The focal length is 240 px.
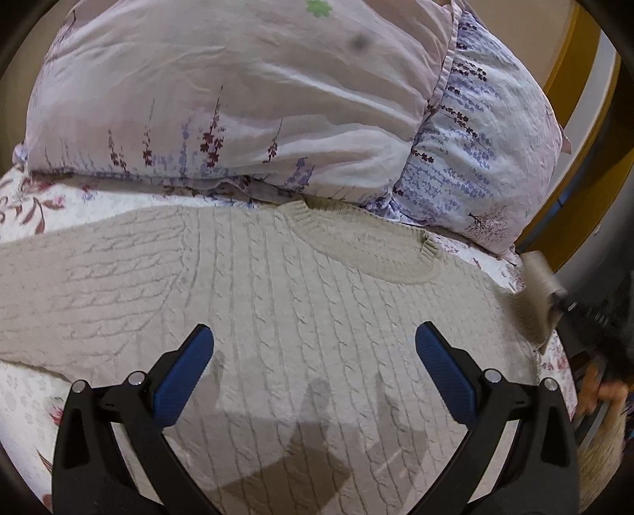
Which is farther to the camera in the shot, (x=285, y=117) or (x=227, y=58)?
(x=285, y=117)

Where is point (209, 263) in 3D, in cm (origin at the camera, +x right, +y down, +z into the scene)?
(-8.0, 0.3, 17.1)

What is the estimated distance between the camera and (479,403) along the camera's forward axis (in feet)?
0.174

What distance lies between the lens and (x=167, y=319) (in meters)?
0.131

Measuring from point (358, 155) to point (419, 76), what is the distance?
0.433ft

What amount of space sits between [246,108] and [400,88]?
16.7 centimetres

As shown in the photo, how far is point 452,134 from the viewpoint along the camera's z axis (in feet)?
0.907

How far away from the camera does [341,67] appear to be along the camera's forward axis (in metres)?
0.168

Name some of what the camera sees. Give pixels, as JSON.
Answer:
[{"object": "cream cable-knit sweater", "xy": [277, 285]}]

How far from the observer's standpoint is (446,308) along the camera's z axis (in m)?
0.244

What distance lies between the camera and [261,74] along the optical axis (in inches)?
5.90

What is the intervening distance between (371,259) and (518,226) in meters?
0.396

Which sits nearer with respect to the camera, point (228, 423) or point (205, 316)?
point (228, 423)

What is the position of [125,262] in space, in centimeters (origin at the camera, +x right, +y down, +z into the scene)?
(-14.0, 0.3, 14.0)

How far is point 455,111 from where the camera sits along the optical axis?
259mm

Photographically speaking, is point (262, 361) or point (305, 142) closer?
point (262, 361)

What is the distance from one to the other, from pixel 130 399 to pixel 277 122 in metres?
0.216

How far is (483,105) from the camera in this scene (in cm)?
24.2
